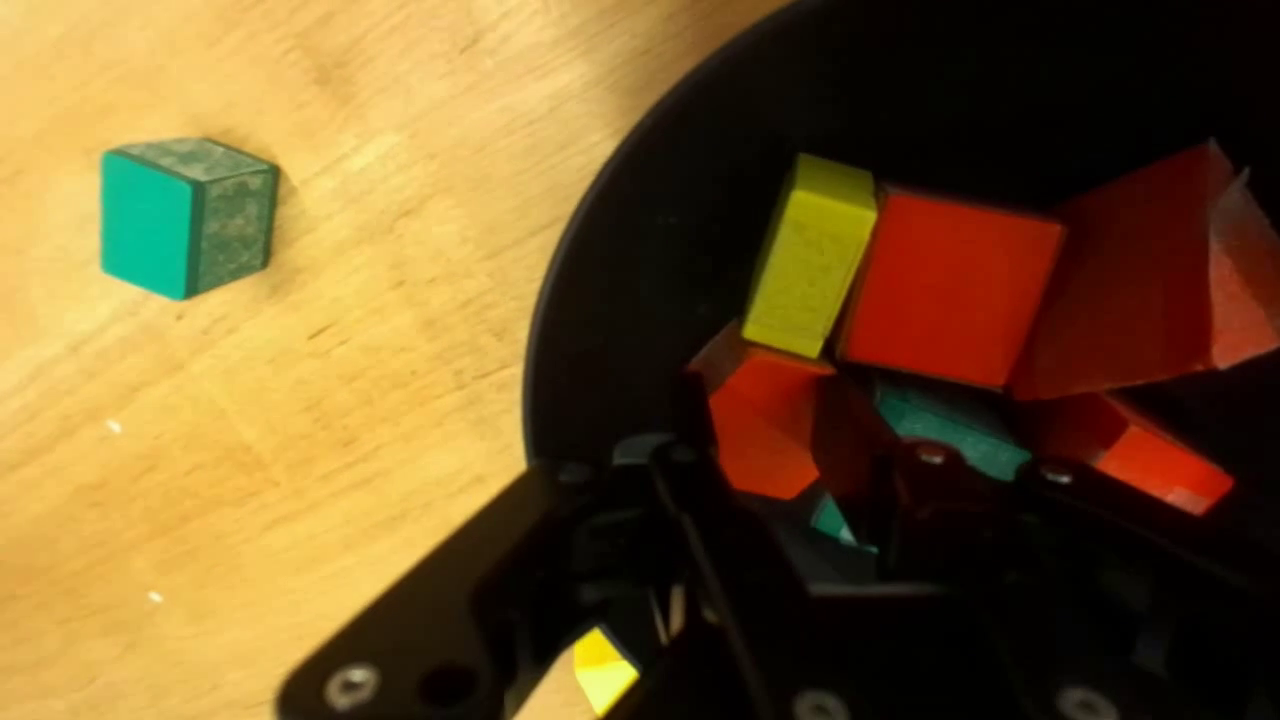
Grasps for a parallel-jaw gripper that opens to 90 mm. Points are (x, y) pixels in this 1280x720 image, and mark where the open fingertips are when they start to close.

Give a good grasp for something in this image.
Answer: [[186, 307], [253, 96]]

